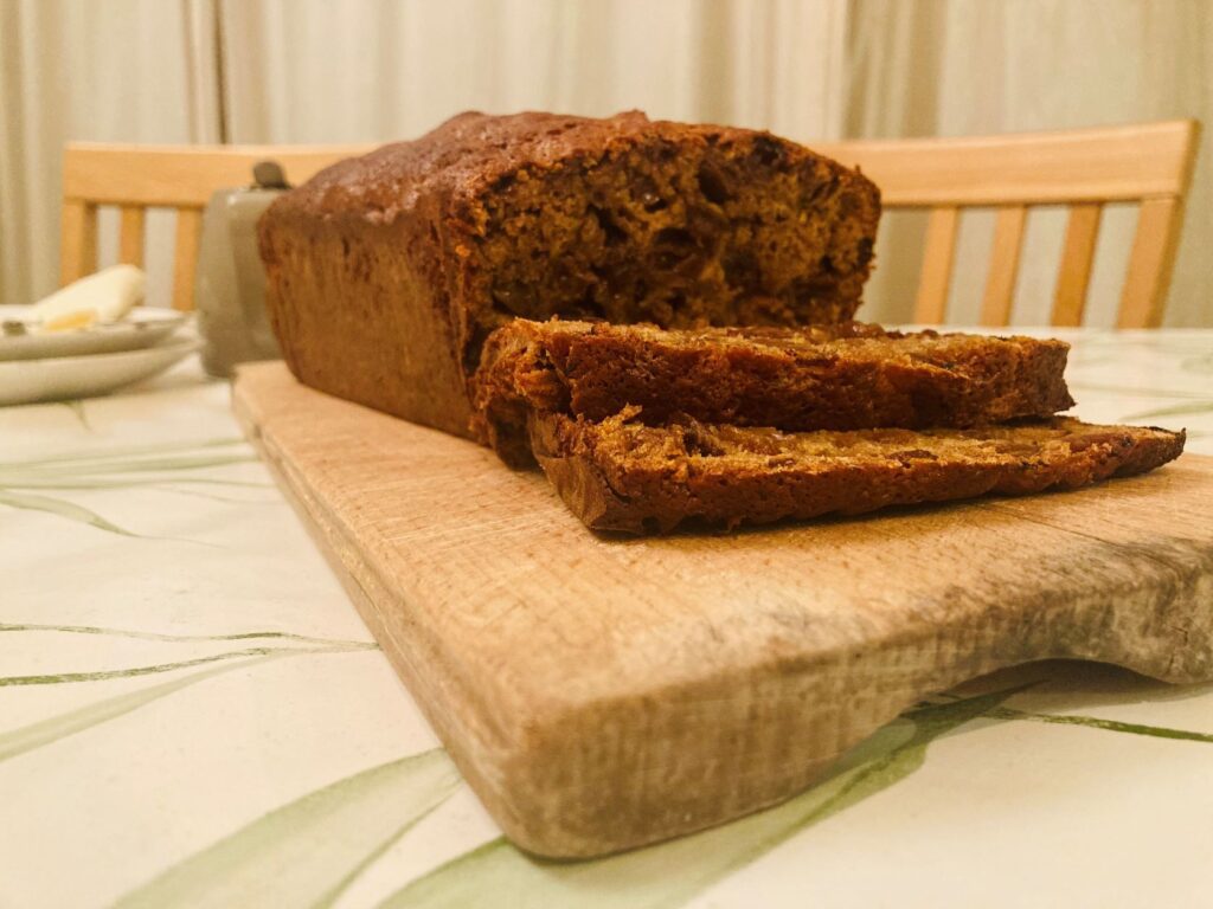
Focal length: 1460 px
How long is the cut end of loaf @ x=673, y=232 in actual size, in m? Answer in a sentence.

That's around 0.10m.

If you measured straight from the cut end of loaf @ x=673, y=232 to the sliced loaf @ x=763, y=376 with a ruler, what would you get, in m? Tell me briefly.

Close to 0.08m.

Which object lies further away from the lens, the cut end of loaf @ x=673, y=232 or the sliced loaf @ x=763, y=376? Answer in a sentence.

The farther one is the cut end of loaf.

